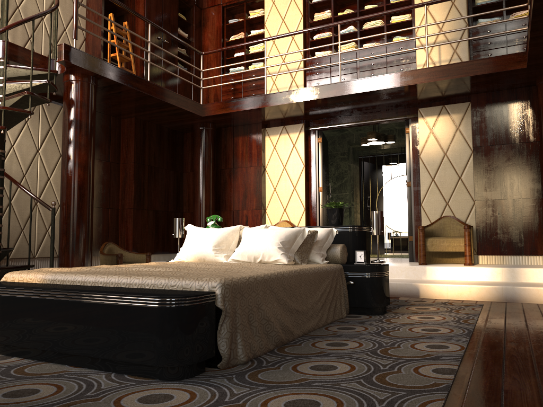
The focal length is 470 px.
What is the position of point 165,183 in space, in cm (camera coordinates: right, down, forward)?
(-152, -29, 675)

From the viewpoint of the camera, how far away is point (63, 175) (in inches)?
180

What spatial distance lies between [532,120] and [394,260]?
240cm

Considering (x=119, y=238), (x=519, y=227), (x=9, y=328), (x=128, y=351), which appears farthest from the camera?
(x=119, y=238)

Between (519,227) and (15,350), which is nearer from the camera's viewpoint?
(15,350)

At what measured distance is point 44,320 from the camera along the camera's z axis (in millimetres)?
2079

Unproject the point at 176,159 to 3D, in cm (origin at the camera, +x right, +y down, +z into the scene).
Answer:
(-142, -65, 700)

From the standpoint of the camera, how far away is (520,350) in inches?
90.6

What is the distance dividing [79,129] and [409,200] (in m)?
3.87

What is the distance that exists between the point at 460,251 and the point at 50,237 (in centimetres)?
451

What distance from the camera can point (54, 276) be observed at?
7.97ft

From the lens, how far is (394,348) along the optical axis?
2.32 m

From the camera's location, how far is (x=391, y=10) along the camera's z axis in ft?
17.1

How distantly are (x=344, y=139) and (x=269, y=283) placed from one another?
19.0 ft

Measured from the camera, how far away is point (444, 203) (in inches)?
217

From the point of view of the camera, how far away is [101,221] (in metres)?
5.97

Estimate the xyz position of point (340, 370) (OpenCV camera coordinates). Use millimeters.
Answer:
(285, 686, 1934)

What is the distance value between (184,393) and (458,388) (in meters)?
0.98

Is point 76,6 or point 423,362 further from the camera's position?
point 76,6

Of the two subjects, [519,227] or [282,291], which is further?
[519,227]

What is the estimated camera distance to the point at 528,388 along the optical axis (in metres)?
1.70

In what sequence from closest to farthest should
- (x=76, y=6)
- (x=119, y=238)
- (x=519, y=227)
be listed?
(x=76, y=6), (x=519, y=227), (x=119, y=238)

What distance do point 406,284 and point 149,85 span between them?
11.5ft
